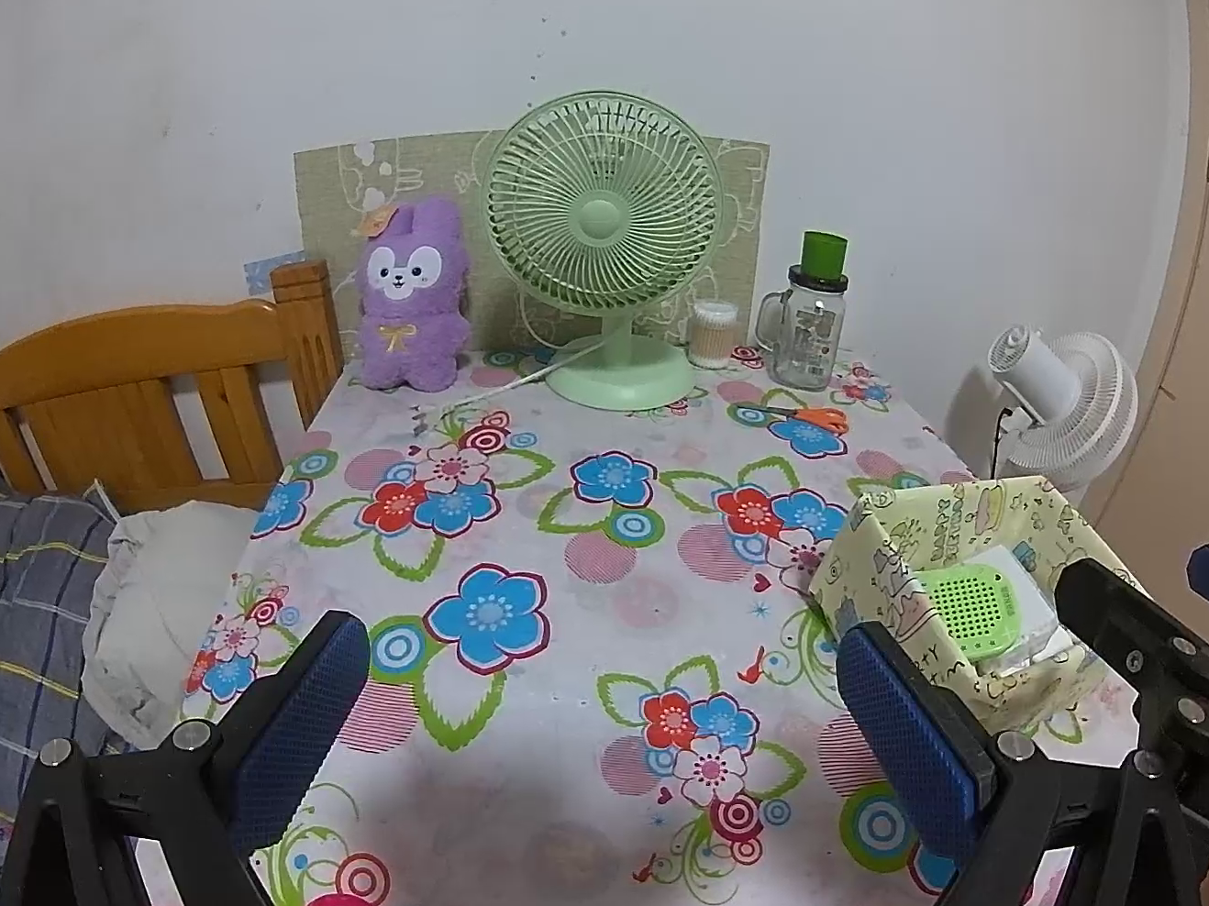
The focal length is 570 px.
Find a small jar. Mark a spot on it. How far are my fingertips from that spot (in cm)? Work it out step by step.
Where the fingertips would meet: at (599, 602), depth ≈ 13.1 cm
Small jar: at (713, 321), depth ≈ 66.3 cm
Ahead = object depth − fingertip depth = 66.3 − 13.1 = 53.2 cm
Right of the fingertips ≈ 13.7 cm
Down from the fingertips ≈ -19.7 cm
Total distance = √(ahead² + right² + down²) = √(53.2² + 13.7² + (-19.7)²) = 58.4 cm
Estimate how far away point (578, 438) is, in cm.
54.9
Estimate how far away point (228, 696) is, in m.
0.285
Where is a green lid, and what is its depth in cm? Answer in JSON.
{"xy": [825, 251], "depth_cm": 56.8}
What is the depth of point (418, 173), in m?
0.592
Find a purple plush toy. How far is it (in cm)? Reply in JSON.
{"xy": [412, 268], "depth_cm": 58.1}
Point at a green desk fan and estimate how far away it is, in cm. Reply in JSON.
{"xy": [605, 205], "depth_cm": 43.9}
